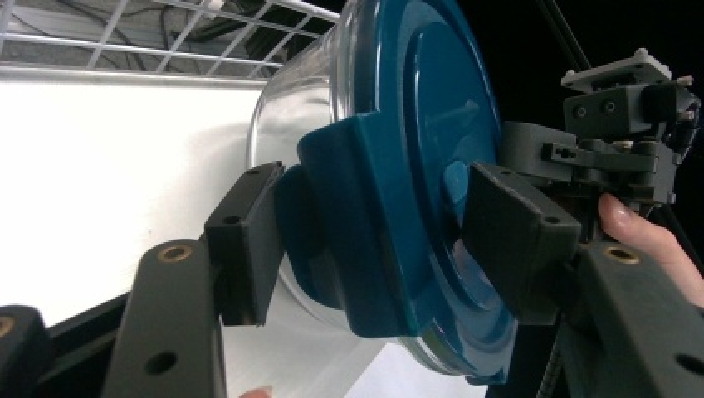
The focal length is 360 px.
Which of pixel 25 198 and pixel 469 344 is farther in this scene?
pixel 469 344

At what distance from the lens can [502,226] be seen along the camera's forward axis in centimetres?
9.5

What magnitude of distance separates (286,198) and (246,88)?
112mm

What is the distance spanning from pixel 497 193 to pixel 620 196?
16.4 centimetres

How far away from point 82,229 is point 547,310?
0.129 meters

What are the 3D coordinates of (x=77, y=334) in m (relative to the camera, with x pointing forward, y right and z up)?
(0.065, -0.050, -0.025)

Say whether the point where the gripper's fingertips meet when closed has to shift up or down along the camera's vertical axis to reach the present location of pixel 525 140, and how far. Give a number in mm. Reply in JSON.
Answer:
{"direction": "up", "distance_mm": 23}

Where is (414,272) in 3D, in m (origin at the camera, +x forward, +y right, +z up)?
(0.094, 0.016, -0.019)

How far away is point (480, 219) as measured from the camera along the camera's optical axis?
10.8 cm

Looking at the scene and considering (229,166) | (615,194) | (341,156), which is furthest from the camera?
(615,194)

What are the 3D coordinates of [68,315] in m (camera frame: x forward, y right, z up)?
(0.096, -0.076, -0.031)

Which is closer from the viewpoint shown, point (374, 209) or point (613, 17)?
point (374, 209)

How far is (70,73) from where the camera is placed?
0.405ft

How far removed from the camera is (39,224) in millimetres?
99

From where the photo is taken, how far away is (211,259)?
7.7cm

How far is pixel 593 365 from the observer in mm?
68

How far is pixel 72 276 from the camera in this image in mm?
99

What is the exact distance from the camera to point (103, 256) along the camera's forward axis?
0.350 ft

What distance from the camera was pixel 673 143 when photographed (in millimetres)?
234

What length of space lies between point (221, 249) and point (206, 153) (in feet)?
0.281

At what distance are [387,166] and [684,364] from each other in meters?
0.064

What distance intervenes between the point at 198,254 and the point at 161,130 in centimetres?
8.8

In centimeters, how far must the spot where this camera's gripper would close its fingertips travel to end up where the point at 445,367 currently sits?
6.6

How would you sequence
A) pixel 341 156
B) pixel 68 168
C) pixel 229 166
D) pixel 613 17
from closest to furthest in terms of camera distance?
pixel 341 156 < pixel 68 168 < pixel 229 166 < pixel 613 17

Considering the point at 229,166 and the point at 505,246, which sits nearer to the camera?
the point at 505,246

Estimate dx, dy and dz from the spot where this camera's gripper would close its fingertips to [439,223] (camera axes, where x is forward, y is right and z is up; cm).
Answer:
(0.0, 2.1, -1.2)

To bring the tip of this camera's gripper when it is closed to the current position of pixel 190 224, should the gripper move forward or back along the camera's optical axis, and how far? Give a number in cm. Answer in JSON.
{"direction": "forward", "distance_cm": 2.3}
